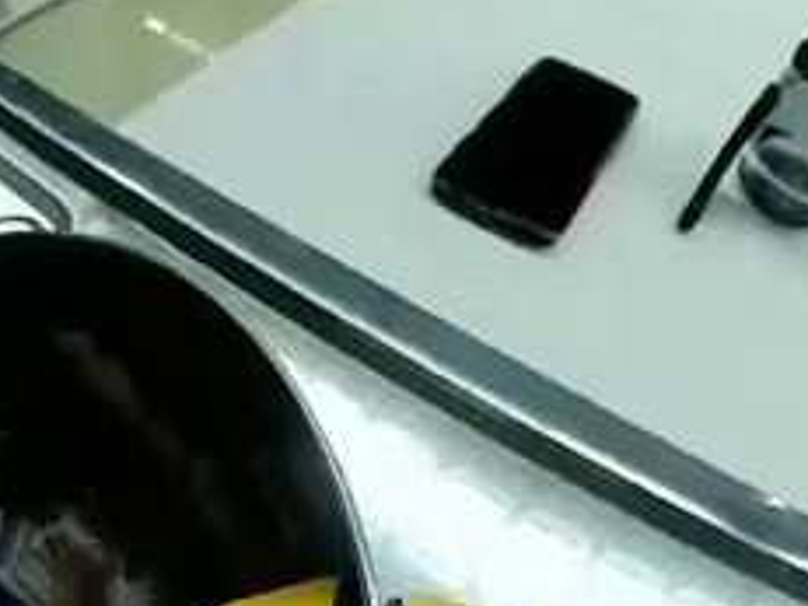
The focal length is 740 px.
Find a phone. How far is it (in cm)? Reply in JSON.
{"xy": [519, 173], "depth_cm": 40.1}
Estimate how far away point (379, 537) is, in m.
0.215
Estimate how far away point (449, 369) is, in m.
0.254
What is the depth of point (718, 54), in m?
0.550
